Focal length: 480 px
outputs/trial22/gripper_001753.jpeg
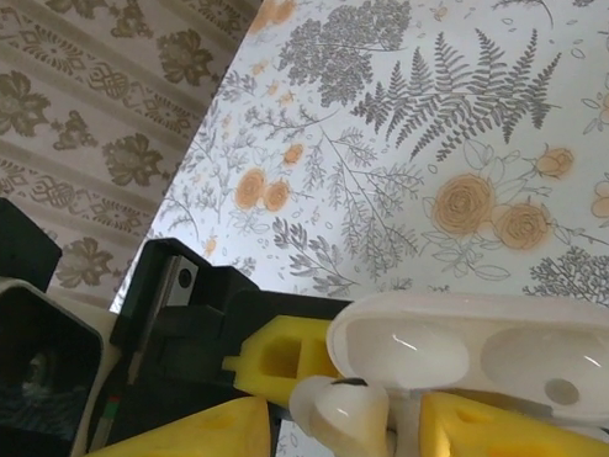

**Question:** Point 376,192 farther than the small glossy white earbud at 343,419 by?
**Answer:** 252 mm

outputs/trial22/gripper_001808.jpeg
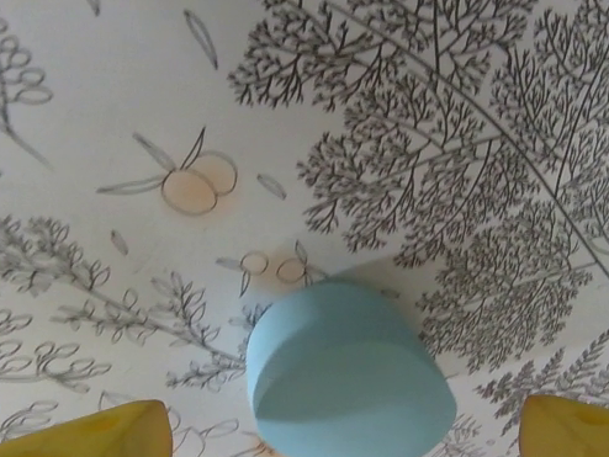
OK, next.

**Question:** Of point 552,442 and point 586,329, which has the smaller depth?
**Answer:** point 552,442

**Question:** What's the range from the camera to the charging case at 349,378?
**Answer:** 100 mm

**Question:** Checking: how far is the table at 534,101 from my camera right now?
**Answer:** 102 mm

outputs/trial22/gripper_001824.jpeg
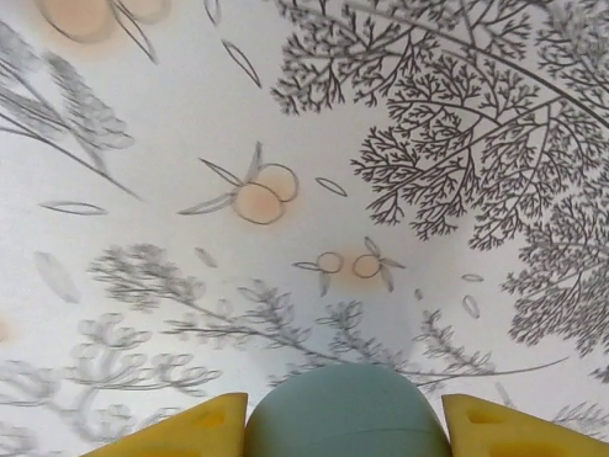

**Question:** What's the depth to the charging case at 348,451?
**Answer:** 77 mm

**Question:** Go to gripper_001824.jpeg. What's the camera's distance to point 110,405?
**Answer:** 131 mm

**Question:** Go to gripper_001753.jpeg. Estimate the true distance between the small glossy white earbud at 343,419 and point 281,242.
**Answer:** 307 mm

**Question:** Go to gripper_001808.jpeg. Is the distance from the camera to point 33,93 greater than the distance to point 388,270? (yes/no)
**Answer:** no

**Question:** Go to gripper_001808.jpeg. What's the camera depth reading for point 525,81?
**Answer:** 99 mm

